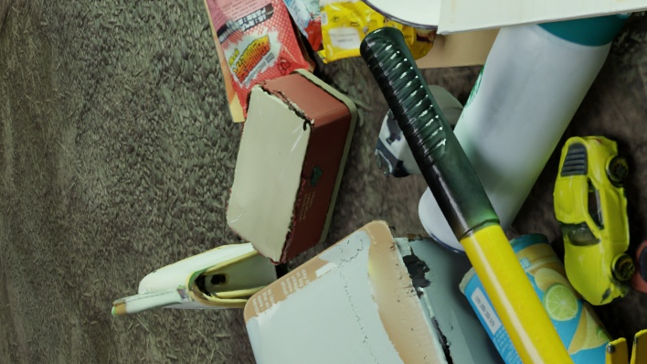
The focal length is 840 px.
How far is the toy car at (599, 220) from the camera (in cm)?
51.8
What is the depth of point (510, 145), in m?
0.496
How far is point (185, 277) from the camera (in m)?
0.861
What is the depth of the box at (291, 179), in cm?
78.2
